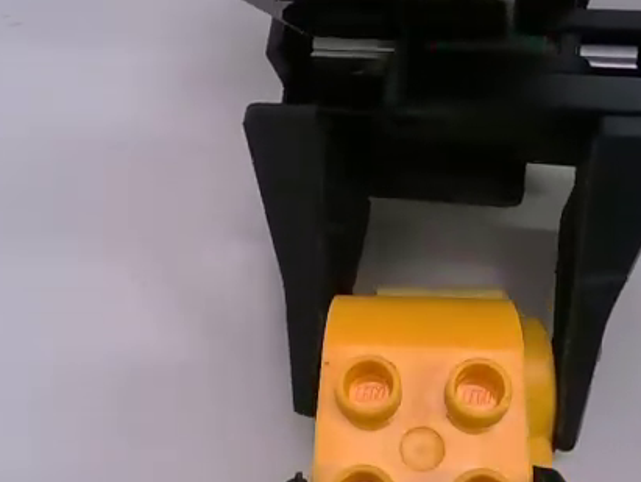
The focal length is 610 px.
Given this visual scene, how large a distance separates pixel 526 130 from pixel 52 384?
0.15m

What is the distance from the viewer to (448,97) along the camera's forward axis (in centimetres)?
14.3

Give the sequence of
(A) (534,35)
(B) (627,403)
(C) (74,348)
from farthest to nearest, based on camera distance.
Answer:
(C) (74,348) > (B) (627,403) > (A) (534,35)

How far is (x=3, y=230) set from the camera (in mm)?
223

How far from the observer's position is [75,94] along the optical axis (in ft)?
0.86

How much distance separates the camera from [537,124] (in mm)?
142

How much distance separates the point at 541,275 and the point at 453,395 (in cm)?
12.0

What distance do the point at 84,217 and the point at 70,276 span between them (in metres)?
0.03

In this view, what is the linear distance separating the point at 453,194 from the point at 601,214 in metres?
0.07

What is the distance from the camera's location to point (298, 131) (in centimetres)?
15.1

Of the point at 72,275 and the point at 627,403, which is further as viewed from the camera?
the point at 72,275

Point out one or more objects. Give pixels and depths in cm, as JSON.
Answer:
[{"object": "four-stud curved block", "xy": [420, 445], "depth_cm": 8.6}]

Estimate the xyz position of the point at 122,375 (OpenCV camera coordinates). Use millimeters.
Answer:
(-58, 40, 185)

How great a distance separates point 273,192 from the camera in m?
0.15

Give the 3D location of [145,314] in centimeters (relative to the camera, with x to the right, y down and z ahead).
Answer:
(-5.4, 2.3, 19.7)

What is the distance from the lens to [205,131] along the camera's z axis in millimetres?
244

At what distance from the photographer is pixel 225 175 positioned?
0.753 ft

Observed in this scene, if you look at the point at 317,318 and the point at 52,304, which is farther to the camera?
the point at 52,304
